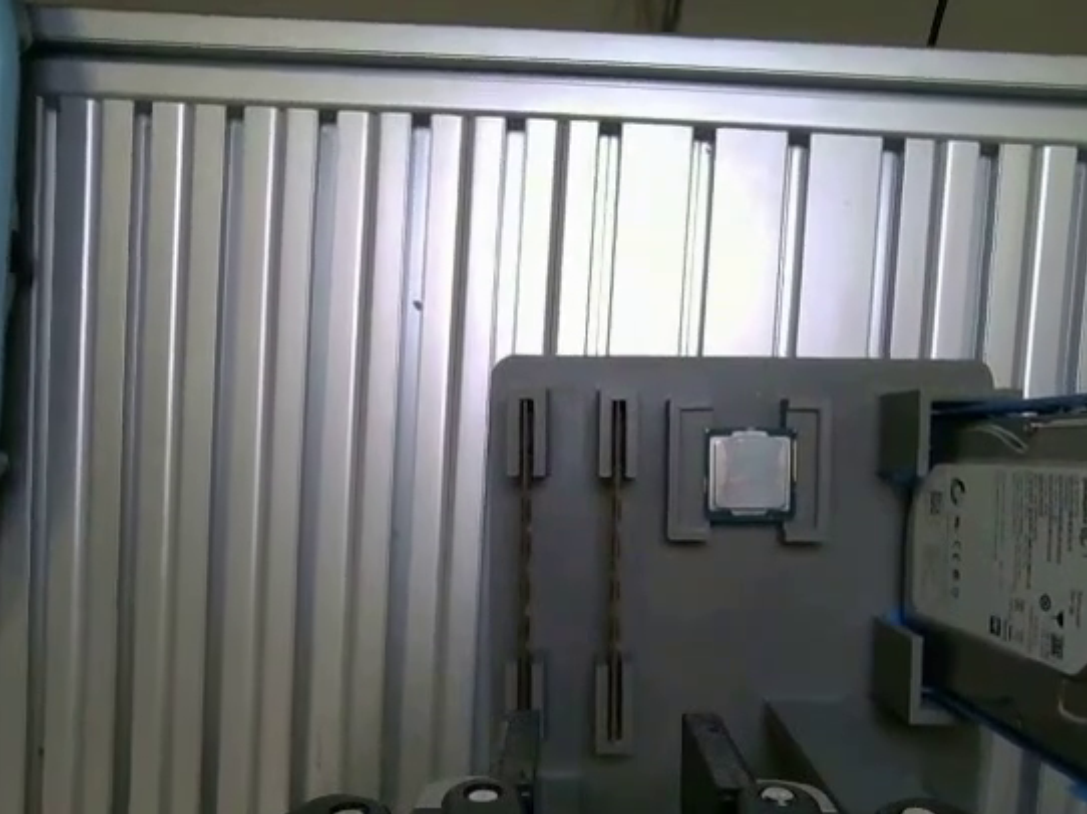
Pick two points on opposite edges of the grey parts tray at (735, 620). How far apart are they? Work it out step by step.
Real size ≈ 17.0 cm
Edge pixels: (488, 590), (898, 592)
Apparent size = √((898 − 488)² + (592 − 590)²) = 410 px
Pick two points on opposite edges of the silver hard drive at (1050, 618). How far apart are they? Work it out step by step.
Real size ≈ 9.8 cm
Edge pixels: (1050, 418), (1050, 754)
Apparent size = 754 − 418 = 336 px
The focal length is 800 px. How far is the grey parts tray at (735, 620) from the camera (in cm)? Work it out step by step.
Depth = focal length × real size / apparent size = 800 × 17.0 / 410 = 33.2 cm
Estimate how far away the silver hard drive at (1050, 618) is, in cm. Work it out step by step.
Depth = focal length × real size / apparent size = 800 × 9.8 / 336 = 23.3 cm
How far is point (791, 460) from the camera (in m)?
0.315
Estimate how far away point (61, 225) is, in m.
0.336
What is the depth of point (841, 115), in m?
0.325
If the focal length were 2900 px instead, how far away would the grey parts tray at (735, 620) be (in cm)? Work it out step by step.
Depth = focal length × real size / apparent size = 2900 × 17.0 / 410 = 120.2 cm
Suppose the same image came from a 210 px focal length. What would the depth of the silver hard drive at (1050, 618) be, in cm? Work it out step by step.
Depth = focal length × real size / apparent size = 210 × 9.8 / 336 = 6.1 cm
